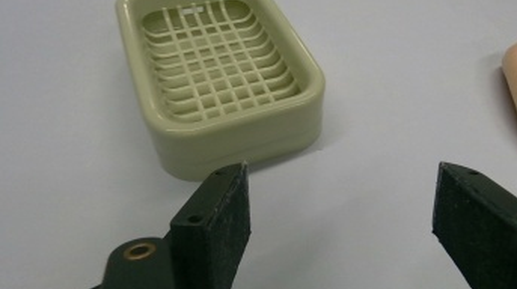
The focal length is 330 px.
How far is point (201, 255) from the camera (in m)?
0.068
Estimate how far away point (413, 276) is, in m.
0.139
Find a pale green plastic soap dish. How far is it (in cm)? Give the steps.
Location: (228, 79)
Opposite edges: (137, 92), (301, 42)
Span in the image = √((301 − 137)² + (92 − 42)²) = 171 px
Actual span ≈ 8.4 cm
Depth = focal length × actual span / span in the image = 330 × 8.4 / 171 = 16.2 cm
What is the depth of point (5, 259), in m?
0.129
